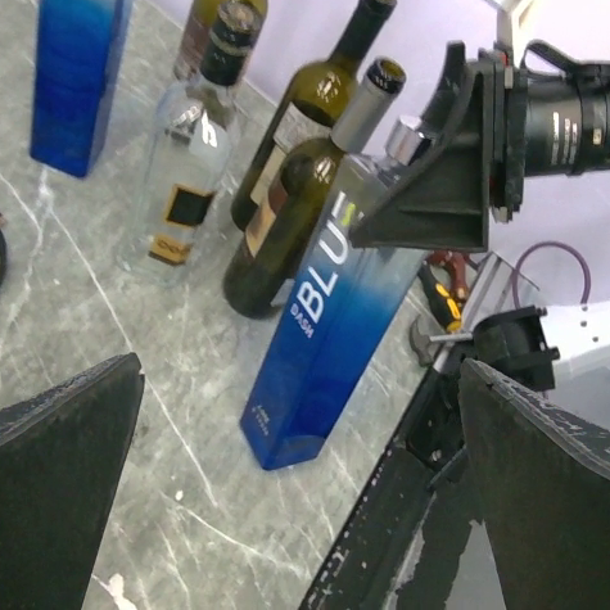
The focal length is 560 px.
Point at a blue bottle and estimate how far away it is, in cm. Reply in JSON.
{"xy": [355, 281], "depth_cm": 36.4}
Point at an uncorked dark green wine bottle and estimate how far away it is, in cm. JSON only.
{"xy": [267, 256], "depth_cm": 50.8}
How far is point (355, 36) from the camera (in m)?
0.473
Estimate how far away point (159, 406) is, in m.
0.491
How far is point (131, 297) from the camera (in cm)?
53.7
